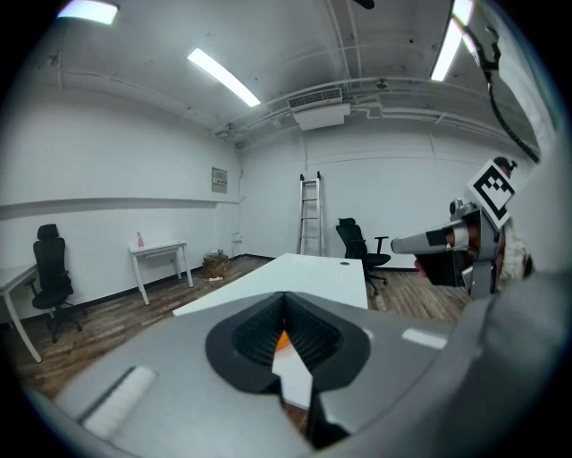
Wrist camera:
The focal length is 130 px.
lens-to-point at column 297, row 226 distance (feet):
8
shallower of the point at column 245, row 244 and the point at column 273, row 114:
point at column 273, row 114
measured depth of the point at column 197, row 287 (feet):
5
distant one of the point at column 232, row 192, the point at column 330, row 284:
point at column 232, row 192
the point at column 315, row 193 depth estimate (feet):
7
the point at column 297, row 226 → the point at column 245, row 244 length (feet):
4
